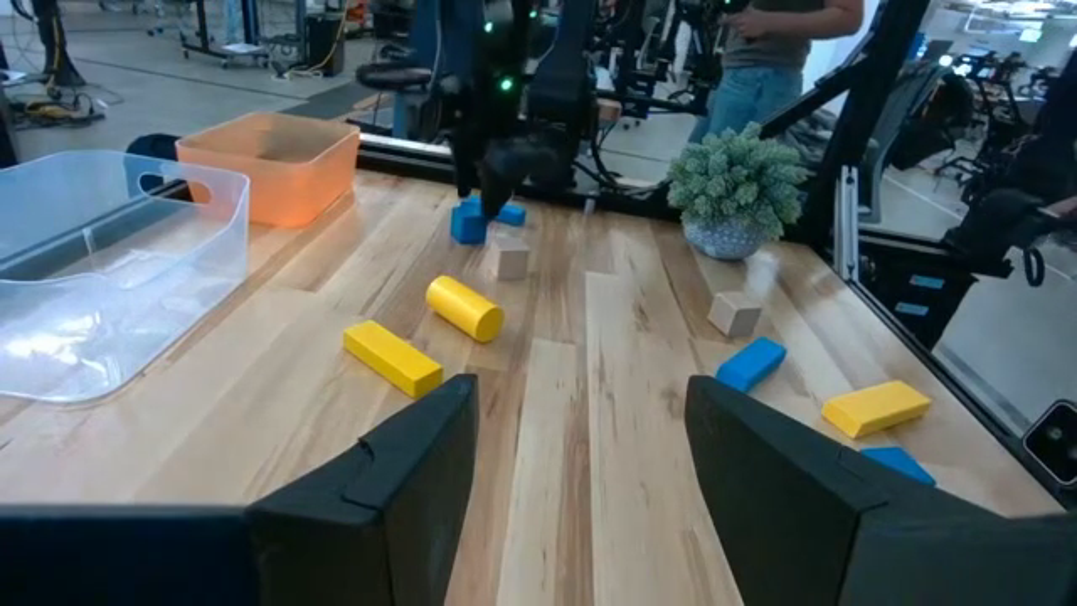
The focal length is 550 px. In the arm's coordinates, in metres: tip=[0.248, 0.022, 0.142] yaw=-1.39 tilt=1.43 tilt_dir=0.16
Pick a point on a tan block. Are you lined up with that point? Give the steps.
Tan block: at (734, 313)
Going straight down, the gripper lands: below the image
Error right in the image ≈ 0.180 m
Error up in the image ≈ 0.332 m
Image right, in the arm's axes = (cos(yaw), sin(yaw)) = (cos(-1.39), sin(-1.39)) = (0.180, -0.984)
Image up, in the arm's axes = (-sin(yaw), cos(yaw)) = (0.984, 0.180)
Move = error right · image right + error up · image up = 0.180 · (0.180, -0.984) + 0.332 · (0.984, 0.180) = (0.359, -0.117) m
New position = tip + move = (0.248, 0.022) + (0.359, -0.117) = (0.607, -0.095) m
Length of the move = √(0.359² + (-0.117)²) = 0.378 m
Lined up (within 0.02 m)? 0.378 ≥ 0.02, so no
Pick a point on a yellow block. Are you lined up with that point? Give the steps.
Yellow block: at (376, 345)
Going straight down, the gripper lands: below the image
Error right in the image ≈ -0.103 m
Error up in the image ≈ 0.225 m
Image right, in the arm's axes = (cos(yaw), sin(yaw)) = (cos(-1.39), sin(-1.39)) = (0.180, -0.984)
Image up, in the arm's axes = (-sin(yaw), cos(yaw)) = (0.984, 0.180)
Move = error right · image right + error up · image up = -0.103 · (0.180, -0.984) + 0.225 · (0.984, 0.180) = (0.203, 0.142) m
New position = tip + move = (0.248, 0.022) + (0.203, 0.142) = (0.451, 0.164) m
Length of the move = √(0.203² + 0.142²) = 0.248 m
Lined up (within 0.02 m)? 0.248 ≥ 0.02, so no
